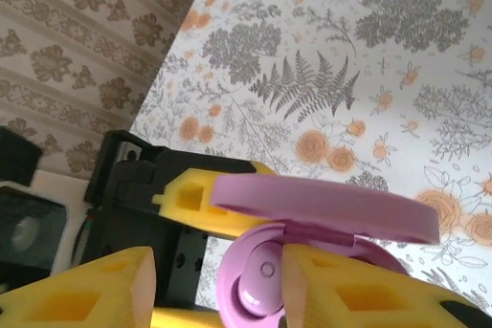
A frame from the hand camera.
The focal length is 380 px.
**Question:** Reading the objects left to right like words in a sentence, does the earbud at (x=260, y=297) come before or after the case lid?
**Answer:** before

**Question:** Trimming the image from the top edge downward, which of the earbud at (x=260, y=297) or the case lid stays visible longer?
**Answer:** the earbud

**Question:** Suppose a bug flipped the camera feed horizontally. Would the case lid then show up to the right or left of the earbud at (x=260, y=297)?
**Answer:** left

**Question:** If your eyes travel down the frame, which of the earbud at (x=260, y=297) or the case lid is the final one they meet?
**Answer:** the earbud

